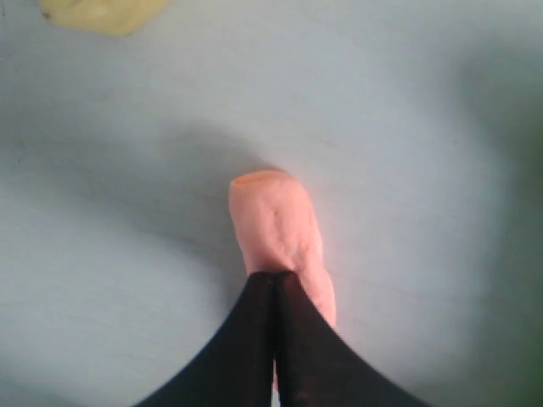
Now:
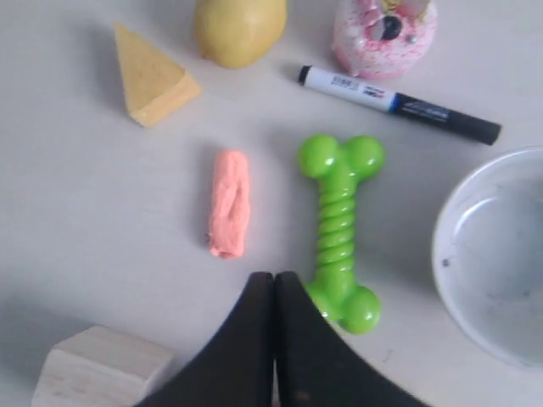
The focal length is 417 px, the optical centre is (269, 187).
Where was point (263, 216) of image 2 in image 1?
[415, 264]
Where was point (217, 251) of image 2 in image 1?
hidden
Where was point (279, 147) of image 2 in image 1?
[487, 86]
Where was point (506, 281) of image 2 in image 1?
out of view
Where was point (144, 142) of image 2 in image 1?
[106, 58]
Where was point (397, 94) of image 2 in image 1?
out of view
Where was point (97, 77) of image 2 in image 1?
out of view
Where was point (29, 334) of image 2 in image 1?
out of view
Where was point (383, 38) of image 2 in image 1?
out of view
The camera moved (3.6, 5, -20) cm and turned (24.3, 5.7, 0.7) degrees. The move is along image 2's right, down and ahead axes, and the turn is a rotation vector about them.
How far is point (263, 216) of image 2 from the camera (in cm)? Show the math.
In image 1: (415, 264)
Lens distortion: small
With the camera's turn undone = (415, 264) rotated by (-24.3, -5.7, -0.7) degrees = (395, 468)
Disparity in y = 468 − 216 = 252 px
Pixels from centre = 468 − 187 = 281 px
Depth = (focal length × move down − pixels from centre × move ahead) ÷ disparity = (417 × 5 − 281 × (-20)) ÷ 252 = (2085 − (-5620)) ÷ 252 = 7705 ÷ 252 = 30.6 cm
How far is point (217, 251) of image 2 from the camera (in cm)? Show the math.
In image 1: hidden, so can't triangulate
Depth by eye ≈ 29.6 cm
